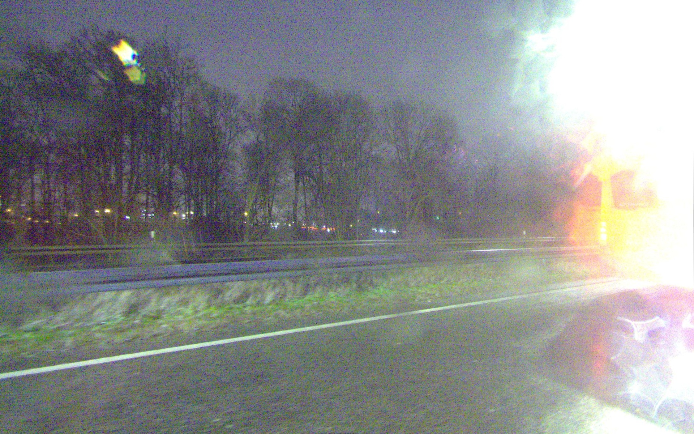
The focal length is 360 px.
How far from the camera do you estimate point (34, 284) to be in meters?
4.53

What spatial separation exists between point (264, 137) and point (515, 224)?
23.1m

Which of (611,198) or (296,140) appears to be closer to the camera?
(611,198)

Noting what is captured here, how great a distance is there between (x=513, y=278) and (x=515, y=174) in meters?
52.8

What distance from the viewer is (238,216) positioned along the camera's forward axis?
23.3m

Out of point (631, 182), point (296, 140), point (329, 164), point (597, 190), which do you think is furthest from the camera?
point (329, 164)

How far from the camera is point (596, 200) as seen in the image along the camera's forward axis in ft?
24.7

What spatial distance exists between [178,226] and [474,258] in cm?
1473

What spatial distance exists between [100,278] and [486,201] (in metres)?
60.6

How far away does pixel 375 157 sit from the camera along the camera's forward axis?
24669 mm

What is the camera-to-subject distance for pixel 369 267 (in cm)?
718

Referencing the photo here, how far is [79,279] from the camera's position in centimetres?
478

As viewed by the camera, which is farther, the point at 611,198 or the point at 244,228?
the point at 244,228

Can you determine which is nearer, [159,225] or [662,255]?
[662,255]

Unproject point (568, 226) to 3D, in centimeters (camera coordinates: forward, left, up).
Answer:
(3778, -2324, -72)

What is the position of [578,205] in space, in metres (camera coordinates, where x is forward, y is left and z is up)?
(36.79, -23.65, 1.39)

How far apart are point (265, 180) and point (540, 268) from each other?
18171 millimetres

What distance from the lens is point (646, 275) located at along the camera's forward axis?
22.3ft

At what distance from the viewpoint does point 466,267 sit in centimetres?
872

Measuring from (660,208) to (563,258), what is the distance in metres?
5.10

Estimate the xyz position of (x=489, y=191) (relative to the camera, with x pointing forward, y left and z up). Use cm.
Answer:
(5824, -2292, 438)

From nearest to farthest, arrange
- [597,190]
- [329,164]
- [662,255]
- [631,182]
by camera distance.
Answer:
[662,255] < [631,182] < [597,190] < [329,164]

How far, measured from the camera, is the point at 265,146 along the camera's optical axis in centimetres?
2268
